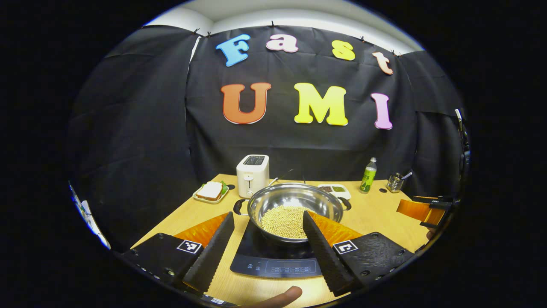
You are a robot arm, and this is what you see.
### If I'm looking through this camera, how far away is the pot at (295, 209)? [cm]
42.7cm.

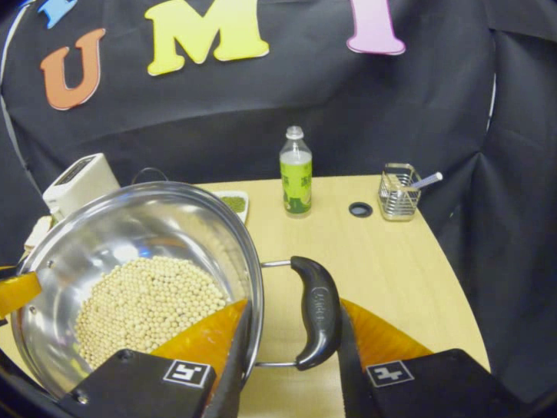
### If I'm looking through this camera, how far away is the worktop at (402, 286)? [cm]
37.2cm.

